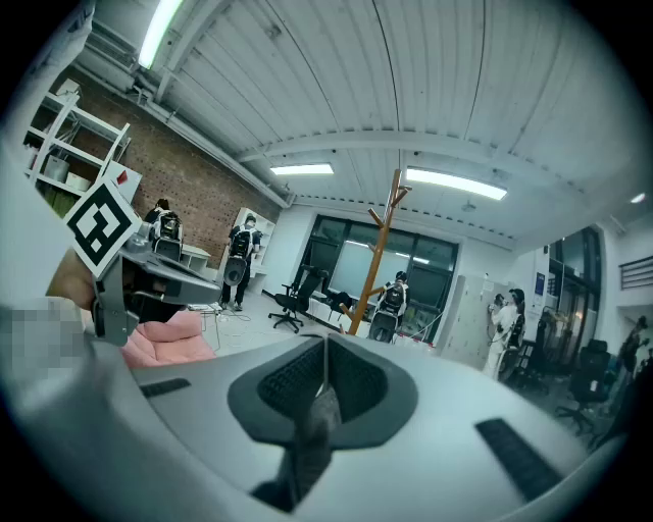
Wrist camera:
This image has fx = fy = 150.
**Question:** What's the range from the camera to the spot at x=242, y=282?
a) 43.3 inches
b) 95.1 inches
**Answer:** b

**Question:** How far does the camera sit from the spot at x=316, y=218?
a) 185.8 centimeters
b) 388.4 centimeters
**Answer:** b

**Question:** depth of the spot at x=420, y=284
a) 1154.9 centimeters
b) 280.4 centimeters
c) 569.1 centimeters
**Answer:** b

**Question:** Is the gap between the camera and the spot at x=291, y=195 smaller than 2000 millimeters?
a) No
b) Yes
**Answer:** a

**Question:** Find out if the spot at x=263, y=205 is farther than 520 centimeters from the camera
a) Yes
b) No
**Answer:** b

